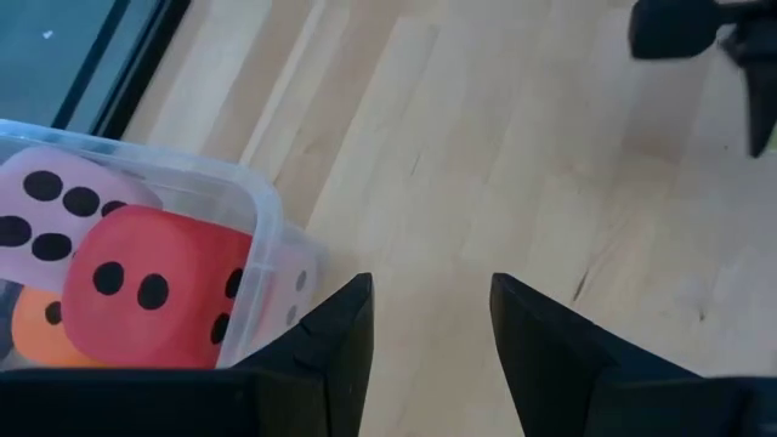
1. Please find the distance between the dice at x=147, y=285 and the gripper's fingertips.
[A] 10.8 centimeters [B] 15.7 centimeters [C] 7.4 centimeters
B
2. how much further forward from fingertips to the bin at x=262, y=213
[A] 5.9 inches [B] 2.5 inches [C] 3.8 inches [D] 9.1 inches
C
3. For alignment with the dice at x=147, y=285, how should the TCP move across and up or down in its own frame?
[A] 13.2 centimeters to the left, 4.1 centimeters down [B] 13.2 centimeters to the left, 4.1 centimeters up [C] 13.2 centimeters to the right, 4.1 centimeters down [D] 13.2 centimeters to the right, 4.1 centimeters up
A
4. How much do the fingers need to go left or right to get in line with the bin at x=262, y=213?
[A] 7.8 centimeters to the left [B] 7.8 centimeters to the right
A
